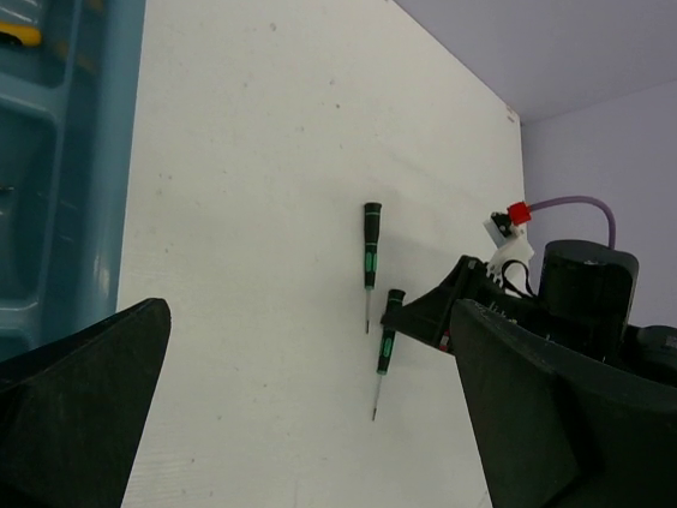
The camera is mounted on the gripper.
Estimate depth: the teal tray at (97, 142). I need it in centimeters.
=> 23.6
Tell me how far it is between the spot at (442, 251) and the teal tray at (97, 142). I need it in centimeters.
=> 49.8
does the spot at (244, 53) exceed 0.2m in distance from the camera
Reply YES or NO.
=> YES
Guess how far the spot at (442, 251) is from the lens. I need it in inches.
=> 25.7
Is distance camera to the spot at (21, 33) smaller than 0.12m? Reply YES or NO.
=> NO
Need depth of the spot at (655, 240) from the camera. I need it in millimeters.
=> 795
